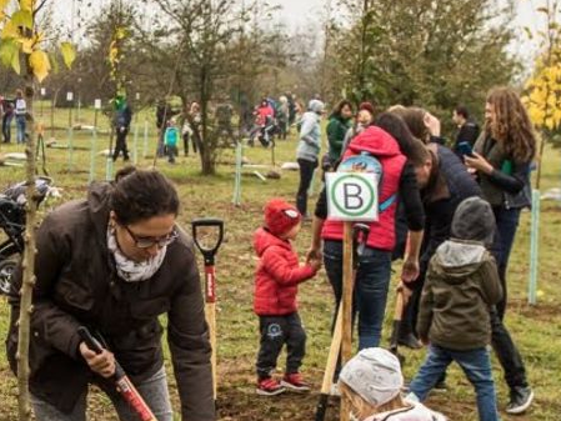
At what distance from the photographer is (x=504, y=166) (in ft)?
29.7

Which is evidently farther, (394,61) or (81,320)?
(394,61)

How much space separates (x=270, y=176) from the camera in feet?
90.4

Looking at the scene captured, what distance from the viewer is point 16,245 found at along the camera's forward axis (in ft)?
35.8

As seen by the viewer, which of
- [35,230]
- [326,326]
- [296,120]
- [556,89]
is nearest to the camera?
[35,230]

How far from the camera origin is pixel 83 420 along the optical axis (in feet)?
13.8

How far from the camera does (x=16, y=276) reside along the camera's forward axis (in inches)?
350

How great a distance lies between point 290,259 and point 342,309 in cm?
186

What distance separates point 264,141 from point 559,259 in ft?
75.2

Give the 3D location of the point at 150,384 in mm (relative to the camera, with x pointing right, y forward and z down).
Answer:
(-484, 4345, 648)

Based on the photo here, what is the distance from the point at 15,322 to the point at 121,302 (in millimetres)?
499

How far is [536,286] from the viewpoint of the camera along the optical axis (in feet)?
45.0

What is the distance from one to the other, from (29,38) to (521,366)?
5.17m

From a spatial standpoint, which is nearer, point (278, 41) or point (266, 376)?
point (266, 376)

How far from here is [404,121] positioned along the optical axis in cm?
763

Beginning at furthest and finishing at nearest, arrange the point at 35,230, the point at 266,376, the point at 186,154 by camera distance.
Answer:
the point at 186,154 > the point at 266,376 > the point at 35,230

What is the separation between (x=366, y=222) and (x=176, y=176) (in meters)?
18.8

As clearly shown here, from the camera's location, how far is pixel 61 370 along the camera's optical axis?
414 centimetres

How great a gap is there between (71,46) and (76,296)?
3.03ft

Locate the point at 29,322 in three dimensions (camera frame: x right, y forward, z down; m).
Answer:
(-0.84, 3.88, 0.38)

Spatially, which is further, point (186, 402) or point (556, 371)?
point (556, 371)

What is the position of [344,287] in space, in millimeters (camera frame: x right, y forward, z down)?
(316, 5908, 388)

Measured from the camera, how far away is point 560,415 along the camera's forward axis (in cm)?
813
